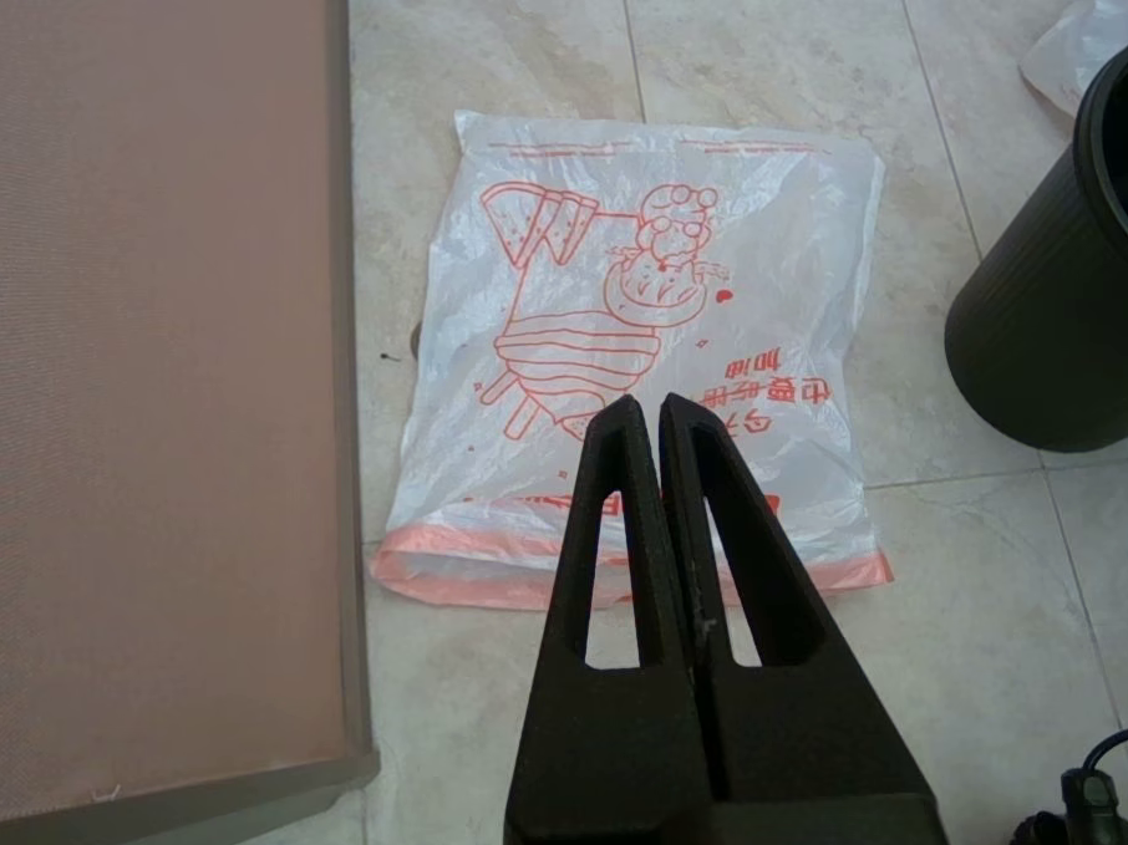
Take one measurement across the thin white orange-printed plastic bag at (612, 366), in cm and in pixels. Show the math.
Physical size ≈ 35.7 cm
Opposite edges: (419, 356), (843, 380)
Size in pixels = √((843 - 419)² + (380 - 356)²) = 425 px
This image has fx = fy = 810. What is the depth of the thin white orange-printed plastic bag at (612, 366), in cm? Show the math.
Distance = focal length · physical size / size in pixels = 810 · 35.7 / 425 = 68.0 cm
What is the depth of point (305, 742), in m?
0.50
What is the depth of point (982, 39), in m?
0.91
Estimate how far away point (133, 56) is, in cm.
40.5
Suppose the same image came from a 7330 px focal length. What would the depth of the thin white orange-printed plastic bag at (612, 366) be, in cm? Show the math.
Distance = focal length · physical size / size in pixels = 7330 · 35.7 / 425 = 615.7 cm
